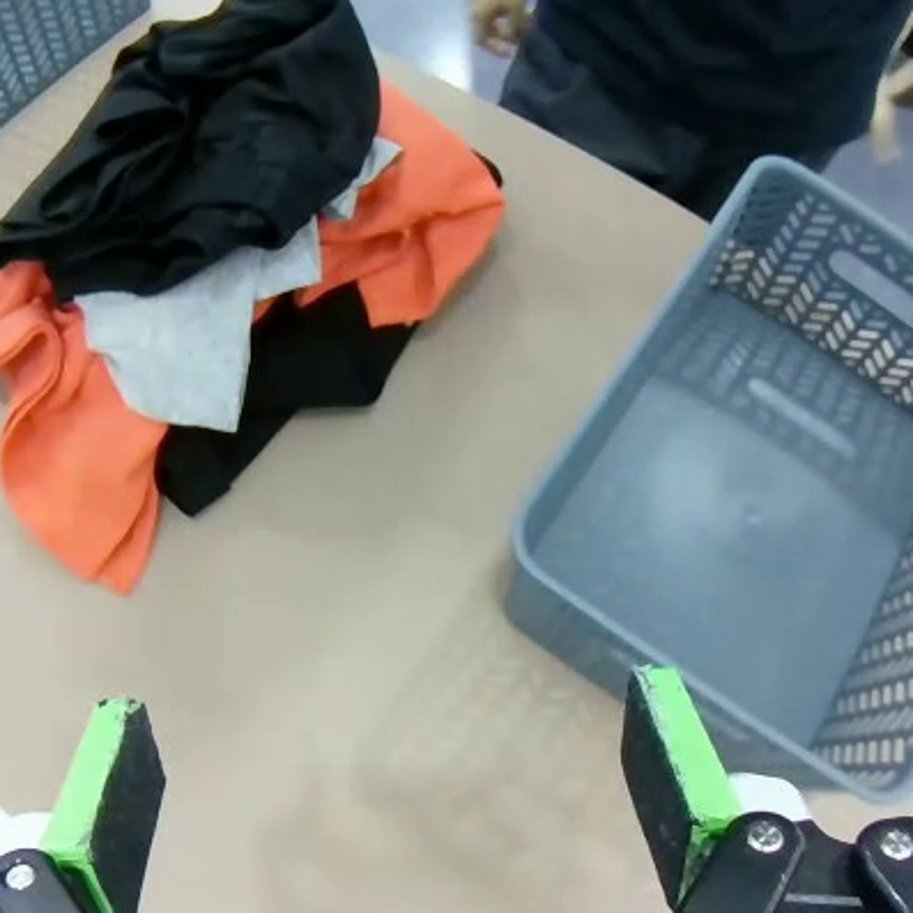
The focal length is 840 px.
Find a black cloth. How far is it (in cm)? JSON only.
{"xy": [323, 355], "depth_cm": 48.5}
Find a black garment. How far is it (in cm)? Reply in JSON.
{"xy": [231, 123], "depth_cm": 40.6}
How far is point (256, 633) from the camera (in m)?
0.456
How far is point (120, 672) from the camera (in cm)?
44.4
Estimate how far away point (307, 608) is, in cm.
46.3
